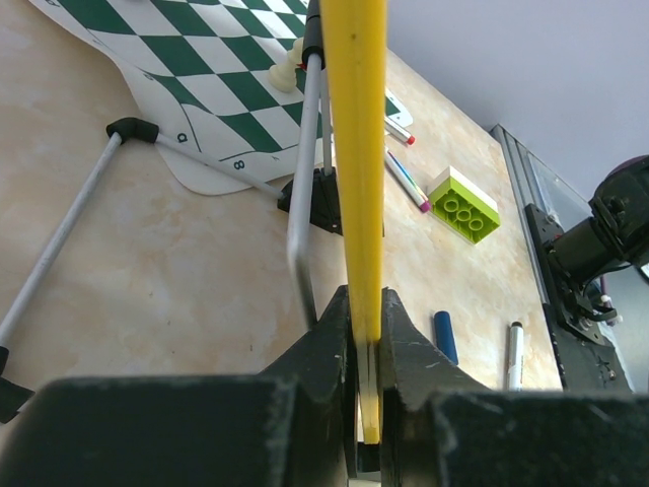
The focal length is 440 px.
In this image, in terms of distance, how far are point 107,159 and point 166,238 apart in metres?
0.050

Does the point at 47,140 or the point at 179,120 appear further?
the point at 179,120

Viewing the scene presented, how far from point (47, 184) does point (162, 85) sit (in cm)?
10.5

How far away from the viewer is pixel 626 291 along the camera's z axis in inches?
23.45

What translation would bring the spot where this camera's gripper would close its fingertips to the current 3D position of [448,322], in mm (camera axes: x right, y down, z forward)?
(72, 35, 150)

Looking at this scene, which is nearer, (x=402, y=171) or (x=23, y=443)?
(x=23, y=443)

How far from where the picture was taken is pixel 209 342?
0.202 meters

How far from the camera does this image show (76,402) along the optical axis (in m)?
0.035

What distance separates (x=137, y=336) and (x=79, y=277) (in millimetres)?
33

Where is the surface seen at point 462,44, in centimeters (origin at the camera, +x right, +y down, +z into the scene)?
(20.7, -29.8, 63.4)

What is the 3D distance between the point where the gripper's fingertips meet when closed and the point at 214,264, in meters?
0.105

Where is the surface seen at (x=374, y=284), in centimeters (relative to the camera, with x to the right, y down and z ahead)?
(1.0, 0.8, 8.7)

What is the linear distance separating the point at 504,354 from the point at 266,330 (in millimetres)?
208

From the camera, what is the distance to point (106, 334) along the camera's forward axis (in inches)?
7.06

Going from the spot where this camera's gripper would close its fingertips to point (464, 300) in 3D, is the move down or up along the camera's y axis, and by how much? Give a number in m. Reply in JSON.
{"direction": "down", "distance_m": 0.027}

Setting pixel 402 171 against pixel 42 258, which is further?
pixel 402 171

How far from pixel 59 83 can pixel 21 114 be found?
0.032m

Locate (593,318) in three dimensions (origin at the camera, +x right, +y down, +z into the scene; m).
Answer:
(0.292, 0.081, 0.447)

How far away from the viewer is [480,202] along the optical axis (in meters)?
0.394

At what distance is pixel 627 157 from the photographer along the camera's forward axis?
2.323 feet

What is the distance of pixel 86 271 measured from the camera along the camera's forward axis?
0.622 feet

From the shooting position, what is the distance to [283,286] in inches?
9.64

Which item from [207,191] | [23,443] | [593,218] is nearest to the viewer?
[23,443]

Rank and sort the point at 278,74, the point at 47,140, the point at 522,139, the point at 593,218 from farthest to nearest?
the point at 522,139, the point at 593,218, the point at 278,74, the point at 47,140

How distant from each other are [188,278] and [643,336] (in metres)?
0.581

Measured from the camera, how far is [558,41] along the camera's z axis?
1.998 ft

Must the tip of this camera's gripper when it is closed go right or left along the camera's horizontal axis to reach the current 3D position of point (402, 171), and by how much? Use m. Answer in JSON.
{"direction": "right", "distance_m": 0.056}
